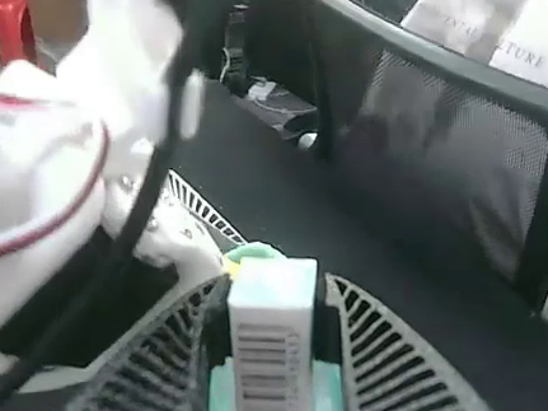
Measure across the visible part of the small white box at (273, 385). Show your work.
Physical span ≈ 1.7 cm
Edge pixels: (235, 385), (311, 386)
Span in the image = √((311 − 235)² + (386 − 385)²) = 76 px
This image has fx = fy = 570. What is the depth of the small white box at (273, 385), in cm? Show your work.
Distance = focal length × physical span ÷ span in the image = 570 × 1.7 ÷ 76 = 12.8 cm
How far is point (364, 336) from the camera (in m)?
0.11
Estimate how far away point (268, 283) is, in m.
0.12
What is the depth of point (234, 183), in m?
0.51
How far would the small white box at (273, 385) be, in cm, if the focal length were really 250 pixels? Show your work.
Distance = focal length × physical span ÷ span in the image = 250 × 1.7 ÷ 76 = 5.6 cm
